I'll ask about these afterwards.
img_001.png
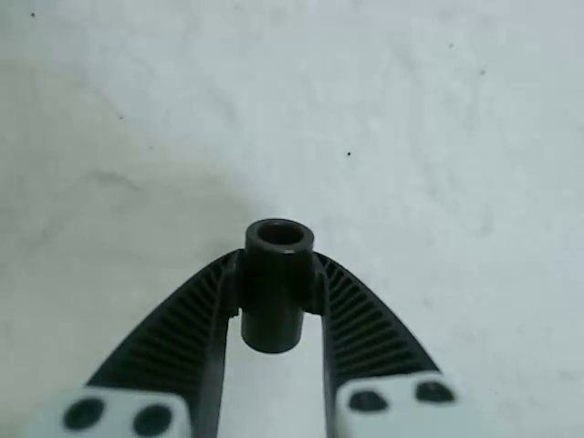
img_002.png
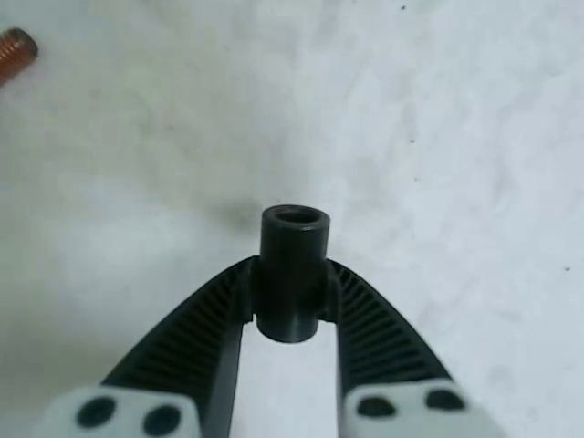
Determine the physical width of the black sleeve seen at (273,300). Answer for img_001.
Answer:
~0.9 in
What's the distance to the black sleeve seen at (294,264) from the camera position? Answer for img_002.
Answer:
~4.5 in
